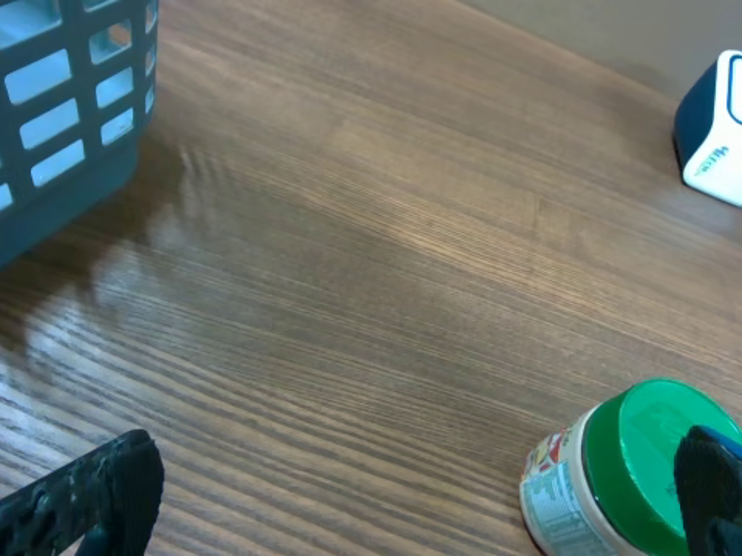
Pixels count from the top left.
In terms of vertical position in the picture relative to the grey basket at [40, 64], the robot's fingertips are further down.
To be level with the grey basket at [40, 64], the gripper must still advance 4.7 inches.
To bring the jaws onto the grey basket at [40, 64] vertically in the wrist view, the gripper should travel 2.5 inches up.
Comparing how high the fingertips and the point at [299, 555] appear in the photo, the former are higher.
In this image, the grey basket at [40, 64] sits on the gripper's left.
